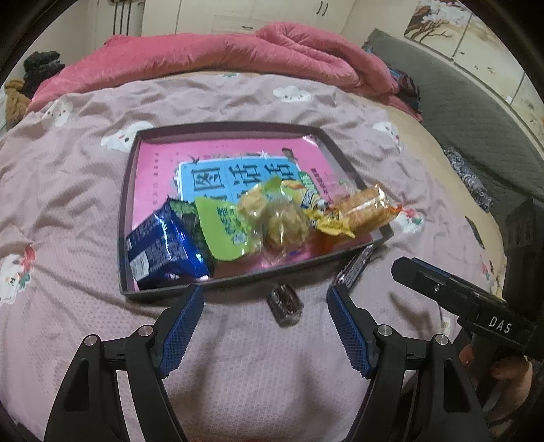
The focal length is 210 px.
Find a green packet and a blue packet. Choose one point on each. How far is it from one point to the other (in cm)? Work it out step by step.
Green packet: pixel (231, 238), depth ≈ 16.8 cm
Blue packet: pixel (161, 252), depth ≈ 14.1 cm
Offset across the image ≈ 5.0 cm
Depth offset = 16.8 - 14.1 = 2.7 cm
Total distance = √(offset across the image² + depth offset²) = √(5.0² + 2.7²) = 5.7 cm
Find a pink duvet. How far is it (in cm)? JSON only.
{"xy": [329, 65], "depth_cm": 63.3}
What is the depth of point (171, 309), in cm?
8.7
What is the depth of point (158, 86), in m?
0.319
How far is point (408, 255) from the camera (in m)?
0.257
